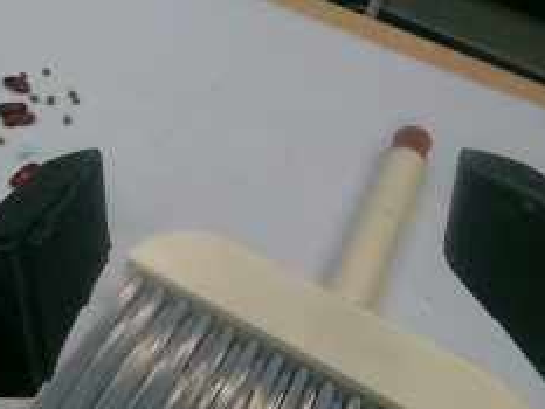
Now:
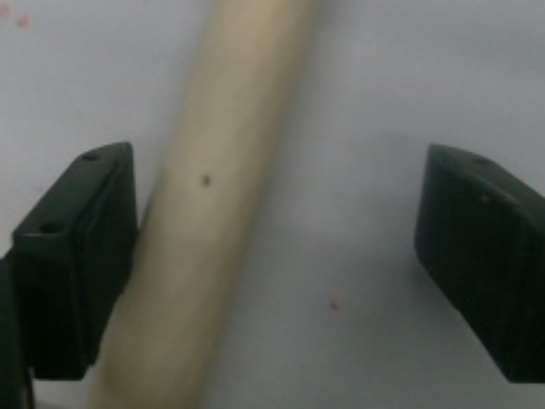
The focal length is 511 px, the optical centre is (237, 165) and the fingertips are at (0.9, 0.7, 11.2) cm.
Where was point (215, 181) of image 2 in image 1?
[391, 213]
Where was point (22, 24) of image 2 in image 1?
[294, 160]
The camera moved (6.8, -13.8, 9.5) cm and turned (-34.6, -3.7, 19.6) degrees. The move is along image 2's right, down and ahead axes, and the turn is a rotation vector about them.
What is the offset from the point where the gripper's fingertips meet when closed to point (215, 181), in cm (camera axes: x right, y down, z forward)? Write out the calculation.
In image 1: (391, 213)
Lens distortion: small
Corrected for the turn = (391, 213) rotated by (34.6, 3.7, -19.6) degrees = (407, -196)
Parallax in y = -196 - 181 = -377 px
Pixels from centre = -196 - 165 = -361 px
Depth = (focal length · move down - pixels from centre · move ahead) / parallax = (511 · (-13.8) - (-361) · 9.5) / (-377) = (-7051.8 - (-3429.5)) / (-377) = -3622.3 / (-377) = 9.6 cm
Right of the camera = (x - centre x) · depth / focal length = (215 - 237) · 9.6 / 511 = -0.4 cm
Down from the camera = (y - centre y) · depth / focal length = (181 - 165) · 9.6 / 511 = 0.3 cm
From the fingertips = (right, down, depth) - fingertips = (-0.4, 0.3, 9.6) - (0.9, 0.7, 11.2) = (-1.3, -0.4, -1.6) cm
Would the fingertips close on that exact spot? yes
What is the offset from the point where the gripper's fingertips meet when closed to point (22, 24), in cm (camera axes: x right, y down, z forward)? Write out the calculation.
In image 1: (294, 160)
Lens distortion: small
Corrected for the turn = (294, 160) rotated by (34.6, 3.7, -19.6) degrees = (277, -223)
Parallax in x = 277 - 22 = 255 px
Pixels from centre = 277 - 237 = 40 px
Depth = (focal length · move right - pixels from centre · move ahead) / parallax = (511 · 6.8 - 40 · 9.5) / 255 = (3474.8 - 380) / 255 = 3094.8 / 255 = 12.1 cm
Right of the camera = (x - centre x) · depth / focal length = (22 - 237) · 12.1 / 511 = -5.1 cm
Down from the camera = (y - centre y) · depth / focal length = (24 - 165) · 12.1 / 511 = -3.3 cm
From the fingertips = (right, down, depth) - fingertips = (-5.1, -3.3, 12.1) - (0.9, 0.7, 11.2) = (-6.0, -4.0, 0.9) cm
Would the fingertips close on that exact spot? no
